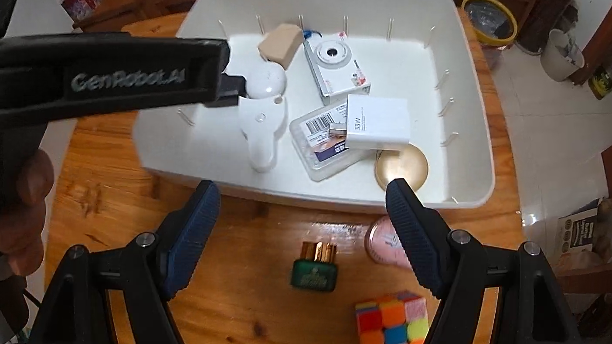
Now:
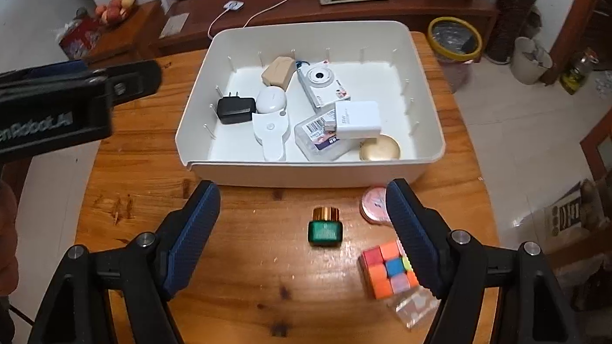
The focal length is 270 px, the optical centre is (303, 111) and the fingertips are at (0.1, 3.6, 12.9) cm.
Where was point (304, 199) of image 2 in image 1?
[294, 220]
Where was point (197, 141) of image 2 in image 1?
[170, 128]
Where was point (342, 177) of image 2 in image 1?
[347, 199]
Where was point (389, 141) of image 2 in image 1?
[415, 154]
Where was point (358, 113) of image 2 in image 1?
[377, 116]
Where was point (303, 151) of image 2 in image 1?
[299, 154]
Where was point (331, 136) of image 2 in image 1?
[339, 142]
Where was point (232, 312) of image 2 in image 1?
[200, 340]
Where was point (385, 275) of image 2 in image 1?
out of view
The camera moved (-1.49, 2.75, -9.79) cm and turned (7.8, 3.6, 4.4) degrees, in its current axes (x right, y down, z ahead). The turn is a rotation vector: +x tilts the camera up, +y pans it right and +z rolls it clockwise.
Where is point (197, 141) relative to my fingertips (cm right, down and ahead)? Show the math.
Same point in image 1: (170, 128)
Lens distortion: too large to triangulate
Depth ≈ 34.1 cm
Right of the camera ≈ -14.3 cm
Down from the camera ≈ 4.1 cm
From the fingertips = (right, down, depth) − fingertips = (-14.3, 4.1, 34.1) − (0.1, 3.6, 12.9) = (-14.4, 0.5, 21.2) cm
If I closed now, would that point be between the fingertips? no
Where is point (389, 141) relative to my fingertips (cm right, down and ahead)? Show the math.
Same point in image 1: (415, 154)
Lens distortion: small
With the camera's turn undone = (415, 154) rotated by (-7.8, -3.6, -4.4) degrees = (403, 183)
Disparity in y = 183 − 141 = 42 px
Pixels from centre = 183 − 111 = 72 px
Depth = (focal length × move down − pixels from centre × move ahead) ÷ disparity = (270 × 2.75 − 72 × (-9.79)) ÷ 42 = (742.5 − (-704.88)) ÷ 42 = 1447.38 ÷ 42 = 34.5 cm
Right of the camera ≈ 11.4 cm
Down from the camera ≈ 3.9 cm
From the fingertips = (right, down, depth) − fingertips = (11.4, 3.9, 34.5) − (0.1, 3.6, 12.9) = (11.3, 0.3, 21.6) cm
If I closed now, would that point be between the fingertips? no
